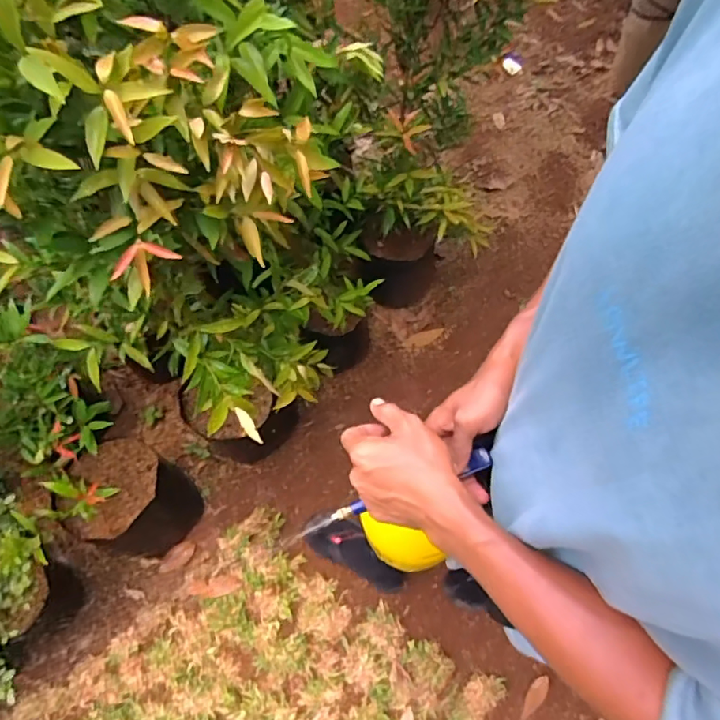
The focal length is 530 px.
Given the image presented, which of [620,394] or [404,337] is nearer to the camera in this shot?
[620,394]

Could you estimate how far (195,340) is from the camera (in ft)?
2.368

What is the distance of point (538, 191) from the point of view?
6.006 feet

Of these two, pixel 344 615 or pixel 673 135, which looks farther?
pixel 344 615

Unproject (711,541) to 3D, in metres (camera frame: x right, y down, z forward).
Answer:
(0.136, 0.070, 0.193)

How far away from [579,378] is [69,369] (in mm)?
1187

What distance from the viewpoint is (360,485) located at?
45.0cm

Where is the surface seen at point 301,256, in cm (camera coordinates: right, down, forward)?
(-13.0, -23.2, 121.0)

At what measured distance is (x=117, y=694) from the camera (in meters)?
1.155

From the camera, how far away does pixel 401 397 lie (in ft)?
4.784

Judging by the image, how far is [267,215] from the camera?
1.937 feet

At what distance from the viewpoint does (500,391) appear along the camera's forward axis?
476 millimetres

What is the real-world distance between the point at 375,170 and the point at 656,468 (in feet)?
3.722

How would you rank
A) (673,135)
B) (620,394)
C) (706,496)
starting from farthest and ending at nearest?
1. (620,394)
2. (673,135)
3. (706,496)

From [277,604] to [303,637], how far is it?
0.099 metres

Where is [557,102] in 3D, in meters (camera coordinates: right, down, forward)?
(0.773, -1.003, 2.052)

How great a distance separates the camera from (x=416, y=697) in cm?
110.6

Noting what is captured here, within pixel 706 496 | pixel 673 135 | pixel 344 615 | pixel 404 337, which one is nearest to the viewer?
pixel 706 496

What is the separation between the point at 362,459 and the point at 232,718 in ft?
3.205

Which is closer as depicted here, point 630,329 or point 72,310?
point 630,329

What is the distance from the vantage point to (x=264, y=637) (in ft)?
3.874

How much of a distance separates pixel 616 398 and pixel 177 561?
1254mm

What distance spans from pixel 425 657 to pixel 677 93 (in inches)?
46.89
